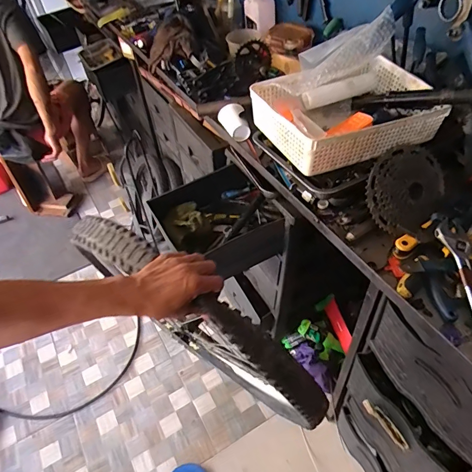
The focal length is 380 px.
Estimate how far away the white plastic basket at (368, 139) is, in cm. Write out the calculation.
Opposite edges: (259, 131), (430, 86)
Real size ~ 35.9 cm
Apparent size = sqrt((430 - 259)**2 + (131 - 86)**2) = 177 px
Depth = focal length * real size / apparent size = 380 * 35.9 / 177 = 77.1 cm
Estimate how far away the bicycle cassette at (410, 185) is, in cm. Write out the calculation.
Opposite edges: (399, 145), (399, 236)
Real size ~ 17.6 cm
Apparent size = 236 - 145 = 91 px
Depth = focal length * real size / apparent size = 380 * 17.6 / 91 = 73.5 cm
